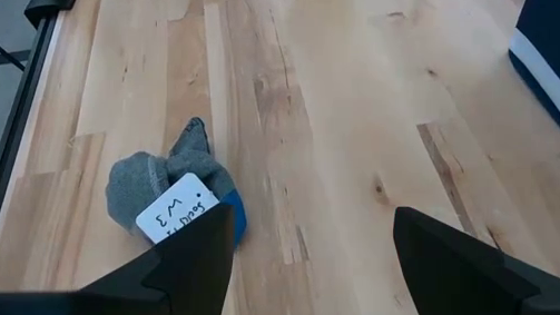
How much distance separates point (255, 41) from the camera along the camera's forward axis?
39.6 cm

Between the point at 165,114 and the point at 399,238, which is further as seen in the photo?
the point at 165,114

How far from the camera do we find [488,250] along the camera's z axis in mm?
76

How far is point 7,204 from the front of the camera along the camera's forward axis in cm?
30.7

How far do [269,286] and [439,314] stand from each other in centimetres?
18.5

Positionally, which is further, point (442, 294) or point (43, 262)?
point (43, 262)

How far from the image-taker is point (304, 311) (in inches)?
9.55

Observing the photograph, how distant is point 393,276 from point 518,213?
10.9cm

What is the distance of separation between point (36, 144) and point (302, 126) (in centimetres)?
25.2

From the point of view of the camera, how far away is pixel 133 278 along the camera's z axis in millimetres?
61

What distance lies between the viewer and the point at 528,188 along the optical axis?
277 mm

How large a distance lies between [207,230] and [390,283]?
201 millimetres

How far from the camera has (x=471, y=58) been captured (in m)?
0.357

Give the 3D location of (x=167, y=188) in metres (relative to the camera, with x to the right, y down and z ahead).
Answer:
(-0.078, 0.022, 0.251)

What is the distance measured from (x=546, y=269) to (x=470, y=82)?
17.7 cm

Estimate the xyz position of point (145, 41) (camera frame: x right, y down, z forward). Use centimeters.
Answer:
(-15.3, -13.1, 41.1)

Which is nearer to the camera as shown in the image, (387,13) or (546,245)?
(546,245)

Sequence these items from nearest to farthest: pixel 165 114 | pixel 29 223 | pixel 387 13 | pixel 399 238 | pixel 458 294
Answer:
pixel 458 294
pixel 399 238
pixel 29 223
pixel 165 114
pixel 387 13

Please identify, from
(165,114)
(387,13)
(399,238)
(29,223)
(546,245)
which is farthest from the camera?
(387,13)

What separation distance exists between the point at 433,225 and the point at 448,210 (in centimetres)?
20.4

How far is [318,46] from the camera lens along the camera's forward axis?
0.384 metres

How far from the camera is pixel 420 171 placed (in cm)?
29.3

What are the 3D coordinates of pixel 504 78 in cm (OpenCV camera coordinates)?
(21.4, -7.5, 33.9)
